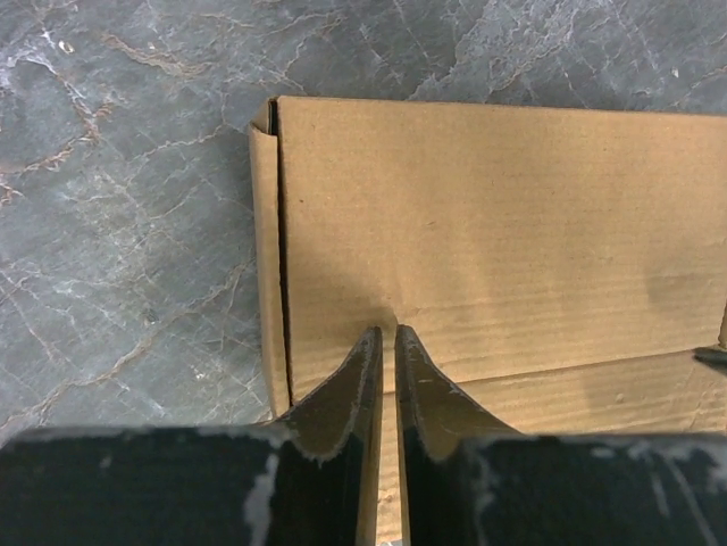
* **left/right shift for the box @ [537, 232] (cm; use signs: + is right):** 4.8
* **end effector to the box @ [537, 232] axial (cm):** 2.9
